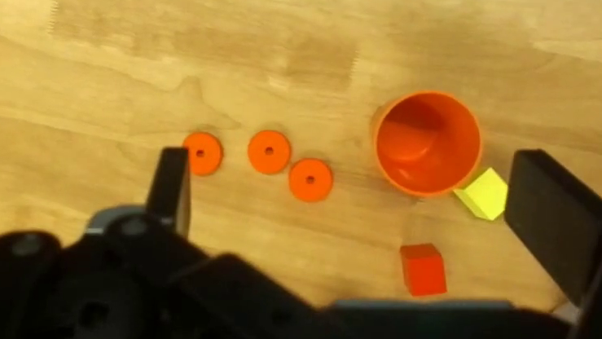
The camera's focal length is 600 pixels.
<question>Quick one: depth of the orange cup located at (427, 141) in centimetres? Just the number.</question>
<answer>50.8</answer>
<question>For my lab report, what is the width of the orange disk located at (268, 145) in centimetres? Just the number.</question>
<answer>3.7</answer>
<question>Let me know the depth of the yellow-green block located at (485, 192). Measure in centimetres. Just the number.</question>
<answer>48.8</answer>
